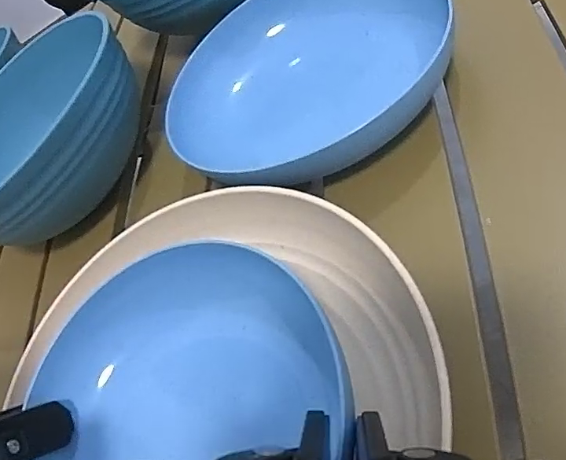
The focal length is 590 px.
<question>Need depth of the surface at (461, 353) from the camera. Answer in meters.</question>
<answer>0.178</answer>
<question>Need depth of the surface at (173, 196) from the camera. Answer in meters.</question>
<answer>0.299</answer>
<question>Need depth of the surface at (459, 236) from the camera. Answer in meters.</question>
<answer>0.202</answer>
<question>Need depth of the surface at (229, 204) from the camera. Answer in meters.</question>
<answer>0.228</answer>
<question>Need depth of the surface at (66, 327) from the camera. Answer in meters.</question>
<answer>0.202</answer>
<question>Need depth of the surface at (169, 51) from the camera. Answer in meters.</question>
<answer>0.392</answer>
